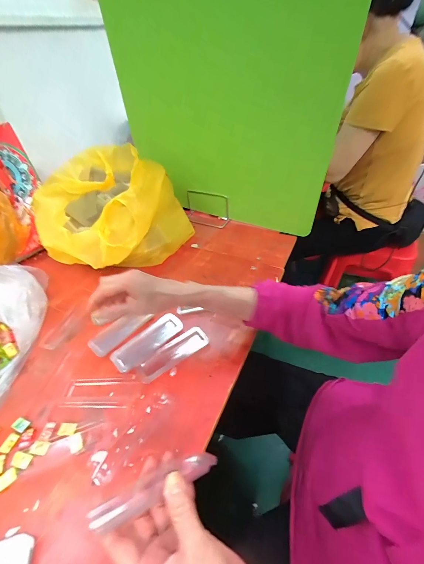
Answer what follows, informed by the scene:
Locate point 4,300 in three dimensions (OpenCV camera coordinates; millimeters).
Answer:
(-413, 36, 507)

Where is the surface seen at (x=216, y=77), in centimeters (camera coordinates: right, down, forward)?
(0.5, -24.1, 30.0)

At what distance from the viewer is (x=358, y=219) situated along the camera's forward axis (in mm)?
906

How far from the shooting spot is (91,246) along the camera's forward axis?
0.543 m

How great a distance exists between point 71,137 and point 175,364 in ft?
4.006

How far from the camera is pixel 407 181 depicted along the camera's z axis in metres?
0.847

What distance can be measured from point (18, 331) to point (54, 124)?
103.1 centimetres

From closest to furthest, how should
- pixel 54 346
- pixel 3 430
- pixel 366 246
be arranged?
pixel 3 430, pixel 54 346, pixel 366 246

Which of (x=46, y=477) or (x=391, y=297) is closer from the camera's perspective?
(x=391, y=297)

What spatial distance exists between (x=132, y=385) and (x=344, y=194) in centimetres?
94.0

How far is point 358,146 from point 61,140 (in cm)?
123.0

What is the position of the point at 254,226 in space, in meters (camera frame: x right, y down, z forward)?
(0.130, -0.169, 0.778)

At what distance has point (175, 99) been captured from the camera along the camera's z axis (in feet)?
1.294

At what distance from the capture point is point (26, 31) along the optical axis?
792mm

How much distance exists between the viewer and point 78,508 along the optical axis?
12.78 inches

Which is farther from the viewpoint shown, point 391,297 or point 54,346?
point 54,346

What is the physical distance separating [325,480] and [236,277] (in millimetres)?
414

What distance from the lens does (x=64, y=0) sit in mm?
952

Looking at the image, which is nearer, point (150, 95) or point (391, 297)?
point (391, 297)

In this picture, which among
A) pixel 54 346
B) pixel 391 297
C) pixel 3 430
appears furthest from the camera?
pixel 54 346

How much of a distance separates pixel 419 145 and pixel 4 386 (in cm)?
128.6

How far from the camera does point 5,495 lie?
1.105 ft

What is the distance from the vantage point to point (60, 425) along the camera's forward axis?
1.282 feet
